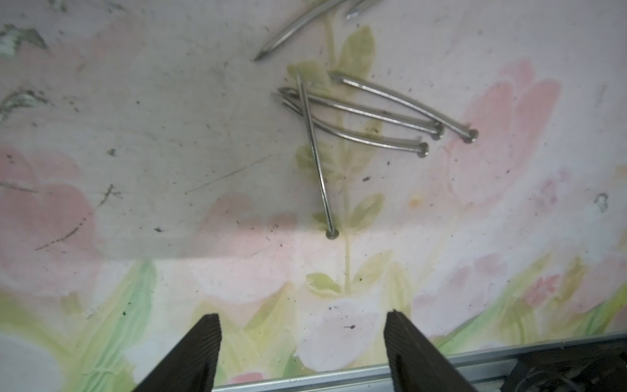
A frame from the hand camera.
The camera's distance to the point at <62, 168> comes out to 9 cm.
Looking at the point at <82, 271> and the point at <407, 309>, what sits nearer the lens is the point at <82, 271>.
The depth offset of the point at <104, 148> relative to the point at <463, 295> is -9 cm.
